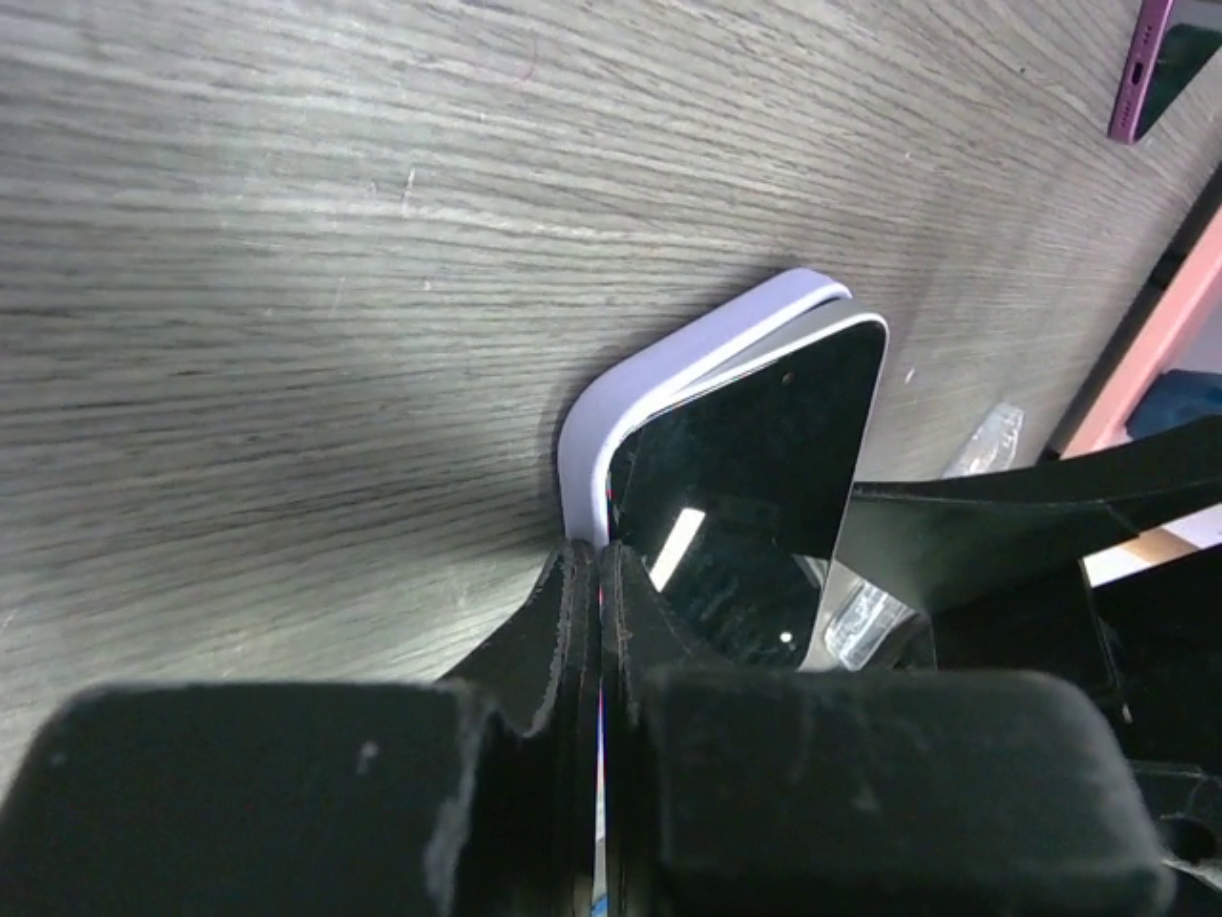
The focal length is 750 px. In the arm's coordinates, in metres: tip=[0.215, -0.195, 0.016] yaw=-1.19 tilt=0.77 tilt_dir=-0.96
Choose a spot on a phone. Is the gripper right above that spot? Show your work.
Phone: pixel (1177, 37)
Spot straight below the gripper: (569, 533)
Gap right in the image ≈ 0.250 m
Gap up in the image ≈ 0.058 m
Image right, in the arm's axes = (cos(yaw), sin(yaw)) = (cos(-1.19), sin(-1.19)) = (0.372, -0.928)
Image up, in the arm's axes = (-sin(yaw), cos(yaw)) = (0.928, 0.372)
Move = gap right × image right + gap up × image up = 0.250 × (0.372, -0.928) + 0.058 × (0.928, 0.372) = (0.147, -0.210) m
Target = tip + move = (0.215, -0.195) + (0.147, -0.210) = (0.362, -0.405) m
Distance to move = √(0.147² + (-0.210)²) = 0.256 m
Lined up (within 0.02 m)? 0.256 ≥ 0.02, so no
